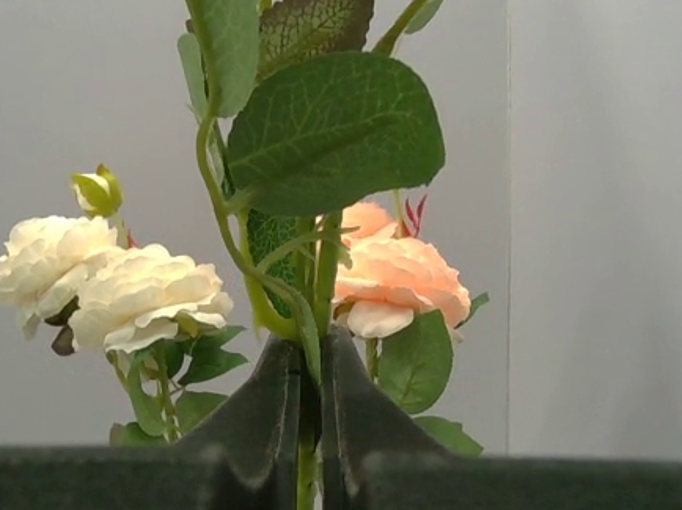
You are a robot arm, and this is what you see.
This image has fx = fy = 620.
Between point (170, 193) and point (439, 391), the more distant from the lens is point (170, 193).
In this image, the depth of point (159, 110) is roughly 53.2 centimeters.
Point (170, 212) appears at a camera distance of 54.7 centimeters.
